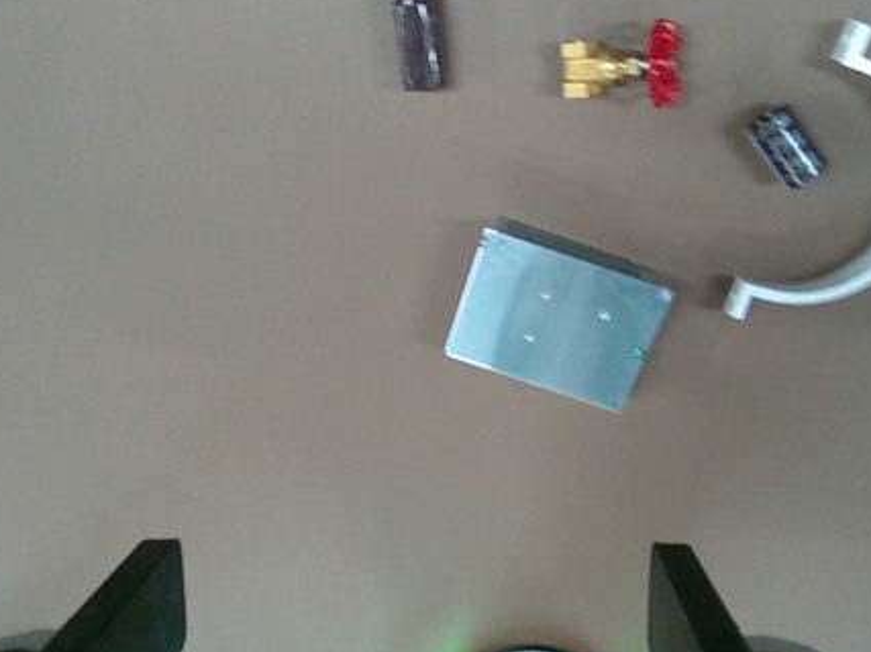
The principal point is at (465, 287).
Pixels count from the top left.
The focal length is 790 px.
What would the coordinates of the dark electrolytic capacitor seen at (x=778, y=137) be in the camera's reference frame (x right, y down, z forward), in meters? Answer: (0.192, -0.093, 0.485)
